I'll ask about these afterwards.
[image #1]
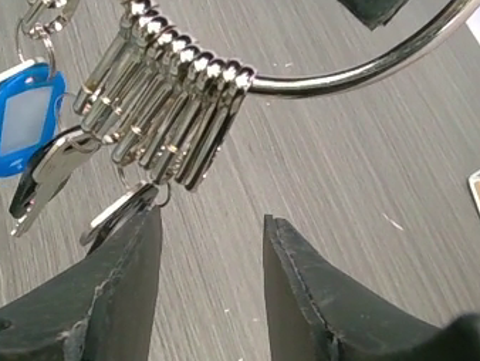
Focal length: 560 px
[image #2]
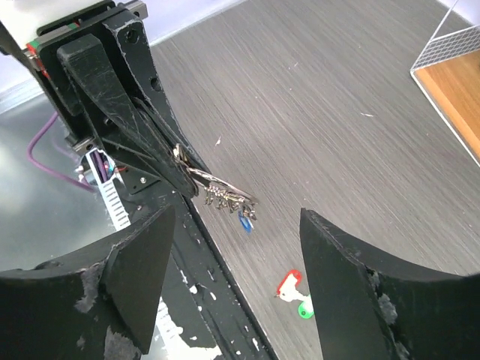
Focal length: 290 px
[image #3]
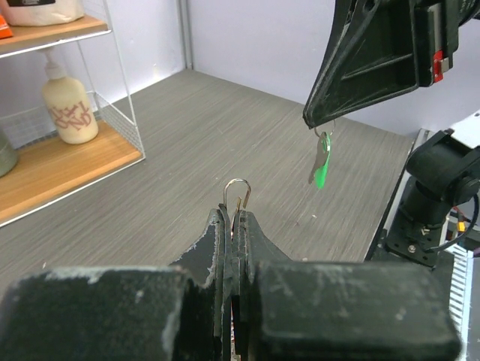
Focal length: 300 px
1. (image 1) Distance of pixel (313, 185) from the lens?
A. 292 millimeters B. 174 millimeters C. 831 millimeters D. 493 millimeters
D.
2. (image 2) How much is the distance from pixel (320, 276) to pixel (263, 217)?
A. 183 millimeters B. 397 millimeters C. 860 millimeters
B.
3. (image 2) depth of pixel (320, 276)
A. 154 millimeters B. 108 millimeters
B.
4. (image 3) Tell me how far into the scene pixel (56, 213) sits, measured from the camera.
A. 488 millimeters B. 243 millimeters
A.
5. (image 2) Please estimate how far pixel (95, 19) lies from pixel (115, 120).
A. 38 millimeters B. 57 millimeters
B.
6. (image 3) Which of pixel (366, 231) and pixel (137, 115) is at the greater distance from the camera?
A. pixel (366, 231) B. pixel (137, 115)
B.
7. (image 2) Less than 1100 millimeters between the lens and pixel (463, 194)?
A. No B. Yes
B.
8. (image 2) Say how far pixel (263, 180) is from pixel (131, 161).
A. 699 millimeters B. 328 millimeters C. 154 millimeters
B.
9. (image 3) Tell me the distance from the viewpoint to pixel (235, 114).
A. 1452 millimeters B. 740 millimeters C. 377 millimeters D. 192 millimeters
B.
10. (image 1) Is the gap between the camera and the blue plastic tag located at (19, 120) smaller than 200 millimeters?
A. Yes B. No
A.
